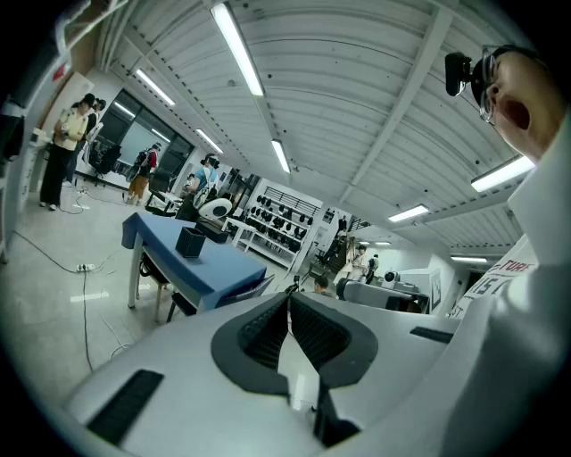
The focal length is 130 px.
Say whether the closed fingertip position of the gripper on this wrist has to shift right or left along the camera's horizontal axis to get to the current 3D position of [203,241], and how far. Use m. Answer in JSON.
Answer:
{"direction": "left", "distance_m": 0.400}

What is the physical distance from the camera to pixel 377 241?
4859 mm

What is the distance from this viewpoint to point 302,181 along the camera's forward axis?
4.40 m

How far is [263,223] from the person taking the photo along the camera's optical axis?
4.22 metres

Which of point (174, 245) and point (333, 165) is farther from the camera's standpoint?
point (333, 165)

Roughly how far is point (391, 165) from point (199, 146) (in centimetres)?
617.7

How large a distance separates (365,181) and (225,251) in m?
3.18

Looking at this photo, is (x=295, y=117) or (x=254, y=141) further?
(x=254, y=141)

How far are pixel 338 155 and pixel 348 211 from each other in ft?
7.30

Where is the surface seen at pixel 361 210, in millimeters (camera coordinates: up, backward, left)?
(582, -4134, -2534)

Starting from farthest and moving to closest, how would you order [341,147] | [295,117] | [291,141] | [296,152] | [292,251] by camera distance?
[292,251] → [296,152] → [291,141] → [341,147] → [295,117]

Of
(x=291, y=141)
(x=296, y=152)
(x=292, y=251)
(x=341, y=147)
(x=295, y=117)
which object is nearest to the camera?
(x=295, y=117)

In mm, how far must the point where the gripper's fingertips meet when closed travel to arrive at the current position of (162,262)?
701

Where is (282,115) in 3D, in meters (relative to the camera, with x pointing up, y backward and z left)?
(1.994, -1.987, 0.062)

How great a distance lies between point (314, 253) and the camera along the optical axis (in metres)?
5.11

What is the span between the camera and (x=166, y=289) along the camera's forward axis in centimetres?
106.4

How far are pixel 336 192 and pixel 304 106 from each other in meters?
2.79

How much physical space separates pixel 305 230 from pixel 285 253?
979 mm

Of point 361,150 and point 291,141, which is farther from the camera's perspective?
point 291,141

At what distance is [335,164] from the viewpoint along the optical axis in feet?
9.12

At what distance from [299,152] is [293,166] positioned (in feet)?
1.67

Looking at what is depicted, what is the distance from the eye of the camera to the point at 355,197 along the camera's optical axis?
12.106 feet

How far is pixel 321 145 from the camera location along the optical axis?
238.8 centimetres

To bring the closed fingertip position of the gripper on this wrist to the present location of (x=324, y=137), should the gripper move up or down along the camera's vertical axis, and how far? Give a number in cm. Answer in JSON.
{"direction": "up", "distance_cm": 168.5}

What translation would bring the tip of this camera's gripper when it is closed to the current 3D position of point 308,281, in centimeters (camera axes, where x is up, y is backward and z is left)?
(-140.7, -334.8, -59.5)

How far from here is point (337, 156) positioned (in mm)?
2467

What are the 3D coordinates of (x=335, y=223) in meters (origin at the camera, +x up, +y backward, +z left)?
(0.155, -5.026, -1.936)
